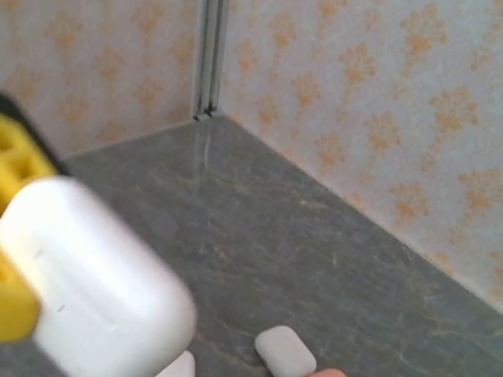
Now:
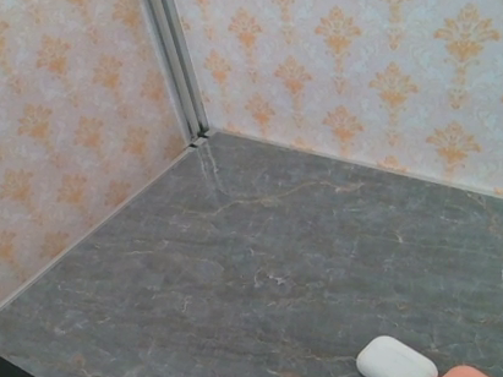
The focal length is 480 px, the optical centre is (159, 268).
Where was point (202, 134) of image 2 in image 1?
[208, 111]
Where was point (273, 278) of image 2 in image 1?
[217, 251]
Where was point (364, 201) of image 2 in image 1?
[319, 220]
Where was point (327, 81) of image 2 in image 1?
[332, 106]
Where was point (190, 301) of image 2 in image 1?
hidden
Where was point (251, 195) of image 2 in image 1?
[228, 178]
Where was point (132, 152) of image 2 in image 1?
[140, 100]
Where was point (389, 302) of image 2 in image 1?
[303, 305]
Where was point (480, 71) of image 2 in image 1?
[452, 146]
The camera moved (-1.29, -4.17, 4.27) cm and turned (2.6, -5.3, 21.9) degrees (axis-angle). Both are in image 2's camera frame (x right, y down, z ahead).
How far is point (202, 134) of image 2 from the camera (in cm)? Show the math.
Same point in image 1: (208, 111)
Lens distortion: small
With the camera's turn undone = (208, 111) rotated by (-2.6, 5.3, -21.9) degrees = (193, 118)
Shift in y = 118 - 134 = -16 px
Pixels from centre = 118 - 268 = -150 px
Depth = (focal length × move down - pixels from centre × move ahead) / shift = (480 × (-4.17) - (-150) × 4.27) / (-16) = (-2001.6 - (-640.5)) / (-16) = -1361.1 / (-16) = 85.1 cm
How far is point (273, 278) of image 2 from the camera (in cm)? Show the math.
Same point in image 1: (217, 251)
Lens distortion: small
With the camera's turn undone = (217, 251) rotated by (-2.6, 5.3, -21.9) degrees = (255, 243)
Shift in y = 243 - 278 = -35 px
Pixels from centre = 243 - 268 = -25 px
Depth = (focal length × move down - pixels from centre × move ahead) / shift = (480 × (-4.17) - (-25) × 4.27) / (-35) = (-2001.6 - (-106.75)) / (-35) = -1894.85 / (-35) = 54.1 cm
